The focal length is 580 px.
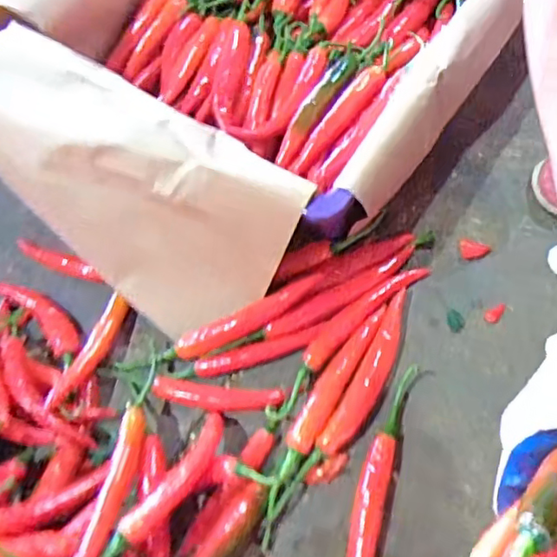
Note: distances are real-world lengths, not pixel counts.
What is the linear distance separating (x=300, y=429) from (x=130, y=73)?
1.182ft

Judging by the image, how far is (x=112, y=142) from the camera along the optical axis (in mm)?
440

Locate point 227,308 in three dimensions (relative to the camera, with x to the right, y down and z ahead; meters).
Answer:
(-0.039, 0.023, 0.488)

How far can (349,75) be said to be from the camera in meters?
0.477

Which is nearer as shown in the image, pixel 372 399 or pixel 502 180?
pixel 372 399

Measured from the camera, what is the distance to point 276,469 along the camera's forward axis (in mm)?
453

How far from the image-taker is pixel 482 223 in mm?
504

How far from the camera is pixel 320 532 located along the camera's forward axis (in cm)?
44.4

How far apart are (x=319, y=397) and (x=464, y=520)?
0.137 meters

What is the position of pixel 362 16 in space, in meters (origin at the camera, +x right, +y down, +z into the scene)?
(0.084, -0.263, 0.549)

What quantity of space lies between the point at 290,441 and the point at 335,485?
0.047 metres

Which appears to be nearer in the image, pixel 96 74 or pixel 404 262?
pixel 96 74

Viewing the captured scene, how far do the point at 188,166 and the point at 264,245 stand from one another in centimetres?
8.0

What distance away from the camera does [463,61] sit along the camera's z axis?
430 millimetres

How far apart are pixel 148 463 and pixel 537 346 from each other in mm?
314

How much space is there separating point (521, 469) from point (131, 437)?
0.285 meters

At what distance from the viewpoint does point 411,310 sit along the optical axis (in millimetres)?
485

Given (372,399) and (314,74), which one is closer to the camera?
(372,399)

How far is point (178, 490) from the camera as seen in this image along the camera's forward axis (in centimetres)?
42.6

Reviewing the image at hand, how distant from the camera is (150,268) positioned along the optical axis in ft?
1.611

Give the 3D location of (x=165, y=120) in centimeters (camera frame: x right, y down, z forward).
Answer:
(-8.1, -11.5, 42.5)
